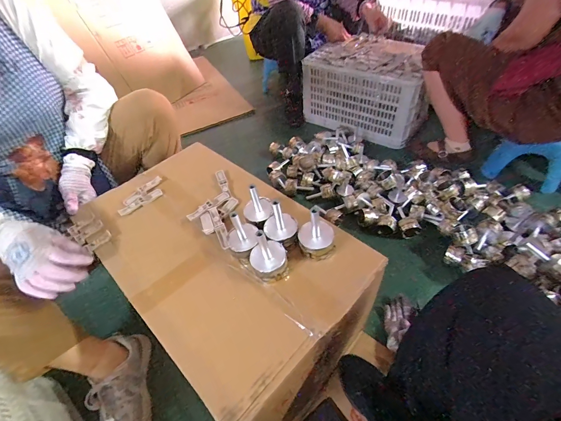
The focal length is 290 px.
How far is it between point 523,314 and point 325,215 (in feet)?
1.881

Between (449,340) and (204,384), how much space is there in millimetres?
609

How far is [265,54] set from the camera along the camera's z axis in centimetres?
159.0

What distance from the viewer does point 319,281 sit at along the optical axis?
0.502m

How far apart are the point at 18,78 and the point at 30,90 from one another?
0.028m

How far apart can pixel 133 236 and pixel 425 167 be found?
1.023m

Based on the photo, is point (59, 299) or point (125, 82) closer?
point (59, 299)

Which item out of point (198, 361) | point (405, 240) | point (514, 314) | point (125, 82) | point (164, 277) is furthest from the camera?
point (125, 82)

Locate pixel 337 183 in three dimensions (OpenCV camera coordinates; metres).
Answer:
(0.213, -0.101, 1.084)

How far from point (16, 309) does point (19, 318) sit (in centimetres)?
2.2

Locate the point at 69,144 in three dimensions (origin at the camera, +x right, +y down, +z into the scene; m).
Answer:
(-0.529, -0.164, 0.723)

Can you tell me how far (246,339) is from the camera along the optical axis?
17.52 inches

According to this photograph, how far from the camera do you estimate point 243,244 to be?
20.95 inches

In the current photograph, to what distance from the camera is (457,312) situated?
0.714m

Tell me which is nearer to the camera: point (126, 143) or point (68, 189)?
point (68, 189)

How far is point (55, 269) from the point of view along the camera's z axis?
1.679 ft

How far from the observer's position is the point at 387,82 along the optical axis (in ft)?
3.822

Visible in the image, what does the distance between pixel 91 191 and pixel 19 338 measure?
34.6 cm

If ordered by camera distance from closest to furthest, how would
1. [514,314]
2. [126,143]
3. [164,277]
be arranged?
[164,277] → [514,314] → [126,143]

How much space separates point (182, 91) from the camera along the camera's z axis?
74.99 inches

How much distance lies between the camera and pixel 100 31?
148.3 cm

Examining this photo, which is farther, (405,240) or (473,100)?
(473,100)

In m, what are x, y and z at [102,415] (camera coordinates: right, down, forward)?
(-0.384, 0.442, 0.624)
